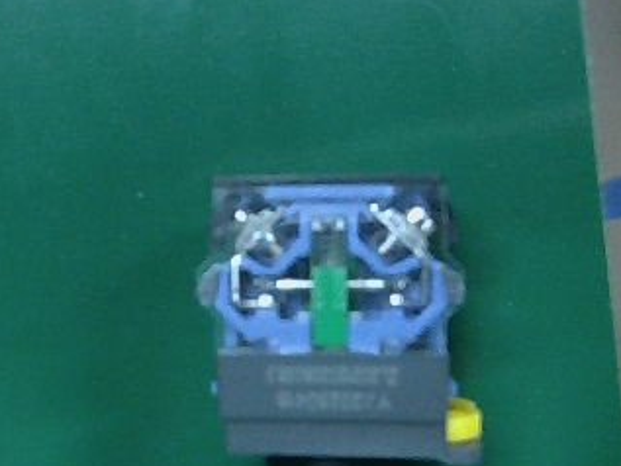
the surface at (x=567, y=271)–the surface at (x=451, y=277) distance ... 26 millimetres
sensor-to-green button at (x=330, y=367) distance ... 131 millimetres
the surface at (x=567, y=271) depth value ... 151 millimetres
